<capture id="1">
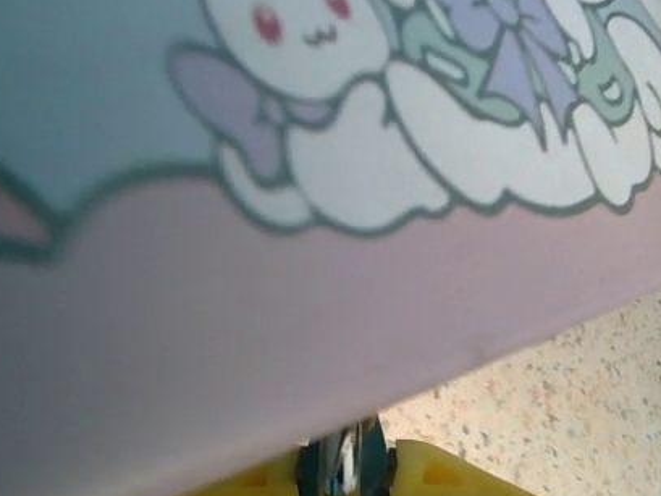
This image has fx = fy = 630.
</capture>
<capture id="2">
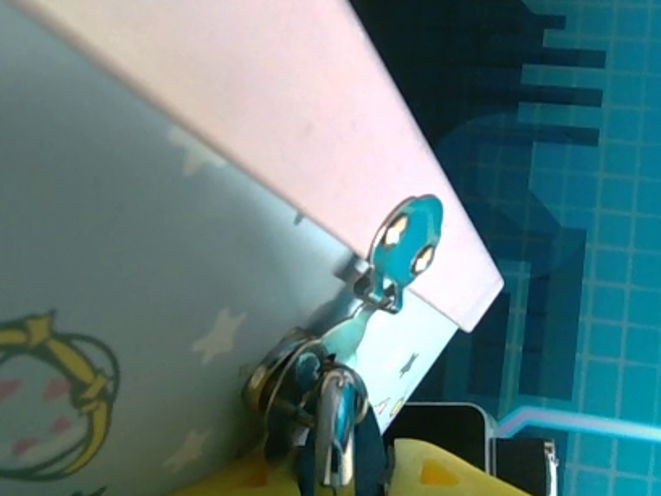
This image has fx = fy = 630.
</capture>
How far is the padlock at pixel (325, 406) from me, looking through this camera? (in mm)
About 76 mm

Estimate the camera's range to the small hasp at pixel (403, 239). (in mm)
About 88 mm

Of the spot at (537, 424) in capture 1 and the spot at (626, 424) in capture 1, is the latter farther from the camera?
Yes

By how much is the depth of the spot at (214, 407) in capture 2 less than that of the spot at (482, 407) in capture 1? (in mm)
85 mm

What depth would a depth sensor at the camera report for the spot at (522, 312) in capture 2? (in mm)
About 643 mm

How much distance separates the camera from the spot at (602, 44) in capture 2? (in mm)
About 669 mm

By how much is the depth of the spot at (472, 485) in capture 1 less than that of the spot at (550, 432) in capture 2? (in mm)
544 mm

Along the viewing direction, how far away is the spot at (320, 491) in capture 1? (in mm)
About 71 mm

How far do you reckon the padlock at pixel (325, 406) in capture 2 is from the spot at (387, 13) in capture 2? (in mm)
About 710 mm

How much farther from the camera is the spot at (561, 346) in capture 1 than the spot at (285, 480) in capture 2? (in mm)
111 mm

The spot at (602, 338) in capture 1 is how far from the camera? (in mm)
About 206 mm

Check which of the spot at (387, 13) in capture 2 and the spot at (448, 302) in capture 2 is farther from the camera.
The spot at (387, 13) in capture 2

